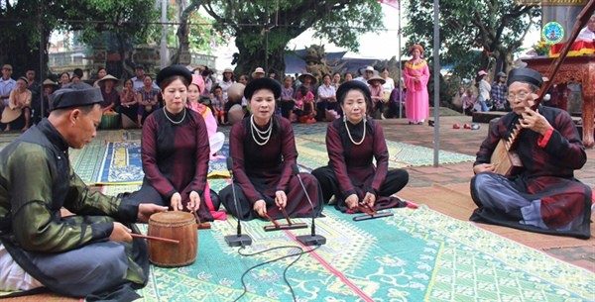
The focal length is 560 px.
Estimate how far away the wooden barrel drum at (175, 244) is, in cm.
301.0
